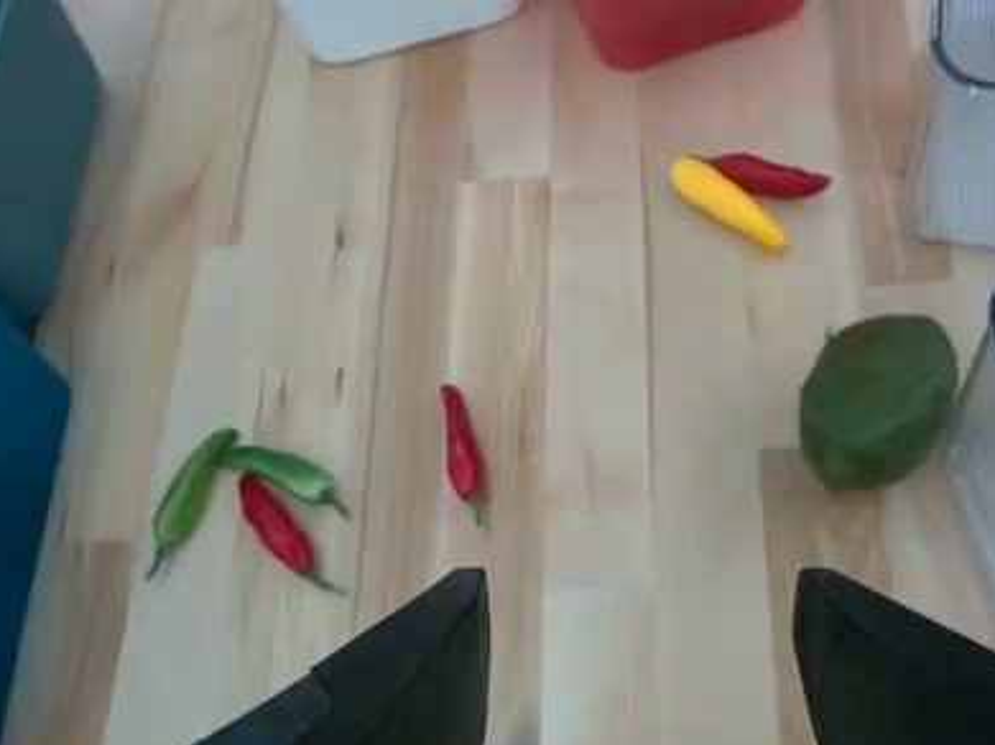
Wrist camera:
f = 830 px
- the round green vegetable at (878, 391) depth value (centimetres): 29.6
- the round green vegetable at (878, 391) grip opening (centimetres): 5.3
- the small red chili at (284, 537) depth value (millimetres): 336
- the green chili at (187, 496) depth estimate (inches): 13.9
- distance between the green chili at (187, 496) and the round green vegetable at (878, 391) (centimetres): 28.3
